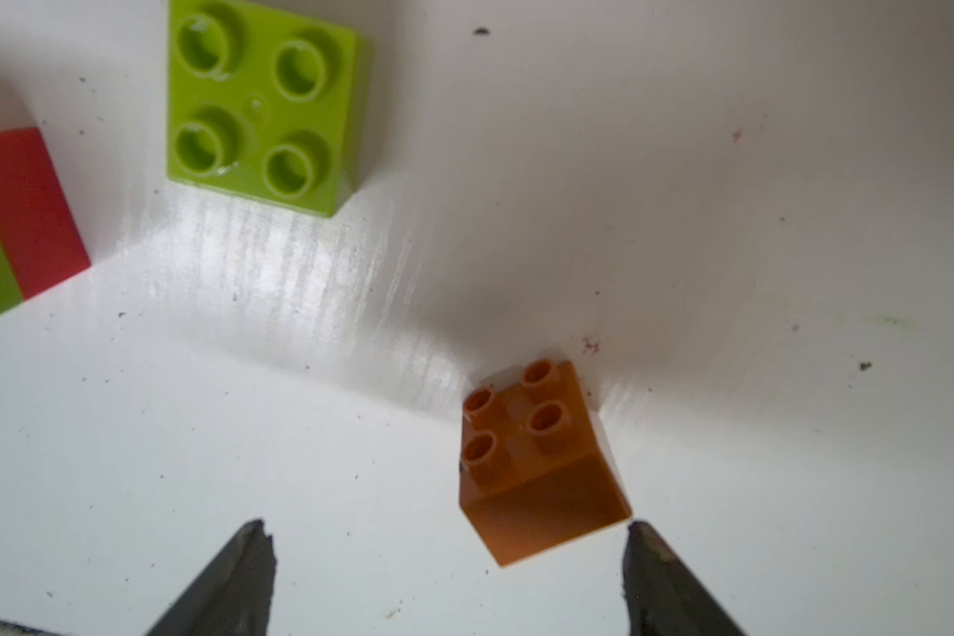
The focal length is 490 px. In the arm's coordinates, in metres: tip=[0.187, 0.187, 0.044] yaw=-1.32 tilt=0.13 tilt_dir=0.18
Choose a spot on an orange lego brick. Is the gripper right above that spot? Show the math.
Orange lego brick: pixel (541, 464)
Spot straight below the gripper: (445, 429)
Gap right in the picture ≈ 0.019 m
Gap up in the picture ≈ 0.015 m (measured in the arm's xy plane; from this camera angle, the point appears below the landing spot)
Picture right, in the arm's axes = (cos(yaw), sin(yaw)) = (cos(-1.32), sin(-1.32)) = (0.248, -0.969)
Picture up, in the arm's axes = (-sin(yaw), cos(yaw)) = (0.969, 0.248)
Move = gap right × picture right + gap up × picture up = 0.019 × (0.248, -0.969) + 0.015 × (0.969, 0.248) = (0.019, -0.015) m
Goal = tip + move = (0.187, 0.187) + (0.019, -0.015) = (0.206, 0.172) m
Length of the move = √(0.019² + (-0.015)²) = 0.024 m
Lined up (within 0.02 m)? 0.024 ≥ 0.02, so no
